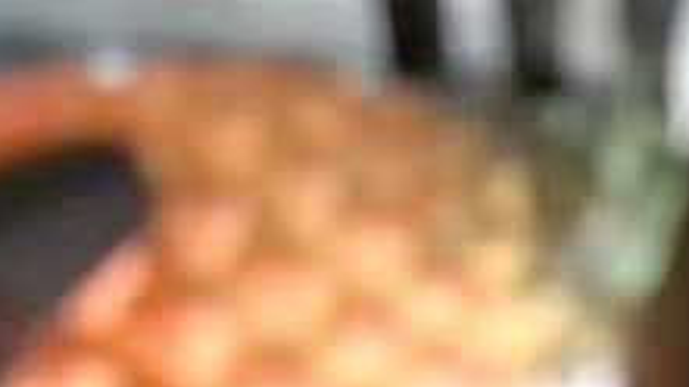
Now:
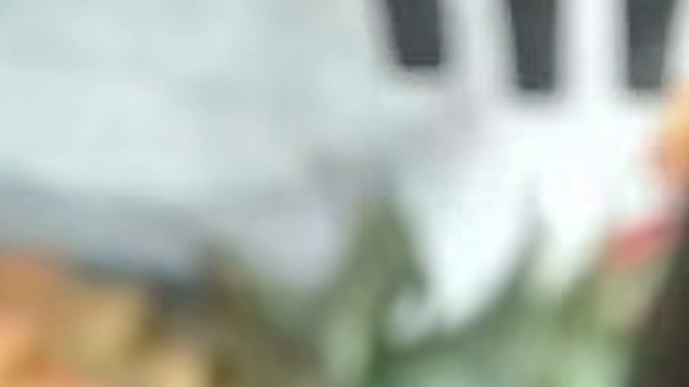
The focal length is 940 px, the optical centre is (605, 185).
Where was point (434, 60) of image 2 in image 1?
on the gripper
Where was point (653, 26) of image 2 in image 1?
on the gripper
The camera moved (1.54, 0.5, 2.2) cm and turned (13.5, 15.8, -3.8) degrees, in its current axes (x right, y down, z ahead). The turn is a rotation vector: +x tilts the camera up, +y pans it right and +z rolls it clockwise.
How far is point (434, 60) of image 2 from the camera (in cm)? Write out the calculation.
In image 1: it moves with the camera, so can't triangulate
Estimated depth ≈ 17.0 cm
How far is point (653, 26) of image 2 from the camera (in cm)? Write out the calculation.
In image 1: it moves with the camera, so can't triangulate
Estimated depth ≈ 14.2 cm
